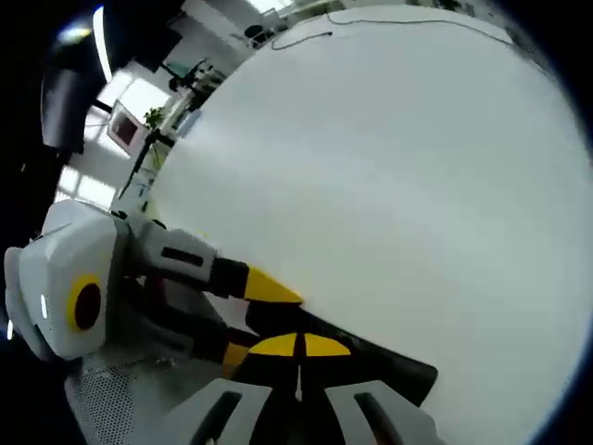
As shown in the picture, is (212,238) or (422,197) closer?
(422,197)

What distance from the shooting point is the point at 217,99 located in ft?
1.570

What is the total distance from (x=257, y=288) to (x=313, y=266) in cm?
5.3

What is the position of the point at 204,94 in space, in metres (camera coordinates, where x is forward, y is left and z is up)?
(1.371, 0.907, 1.434)

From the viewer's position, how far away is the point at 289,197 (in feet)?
0.625

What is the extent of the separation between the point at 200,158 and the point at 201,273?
1.116 feet

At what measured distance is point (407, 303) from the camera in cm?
11.2

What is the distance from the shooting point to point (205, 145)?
1.197ft

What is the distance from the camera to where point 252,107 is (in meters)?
0.309

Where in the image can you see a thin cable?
(305, 39)

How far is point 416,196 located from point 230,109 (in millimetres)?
440

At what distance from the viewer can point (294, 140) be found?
8.42 inches

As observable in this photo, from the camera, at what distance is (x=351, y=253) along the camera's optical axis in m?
0.144

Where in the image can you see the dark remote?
[389, 366]

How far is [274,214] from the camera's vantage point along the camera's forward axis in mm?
195

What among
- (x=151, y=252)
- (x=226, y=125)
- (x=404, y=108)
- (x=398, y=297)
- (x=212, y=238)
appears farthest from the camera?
(x=226, y=125)

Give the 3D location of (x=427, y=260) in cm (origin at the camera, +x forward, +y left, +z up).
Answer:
(11.2, -9.0, -1.4)

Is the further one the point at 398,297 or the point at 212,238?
the point at 212,238

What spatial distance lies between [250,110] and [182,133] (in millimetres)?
352
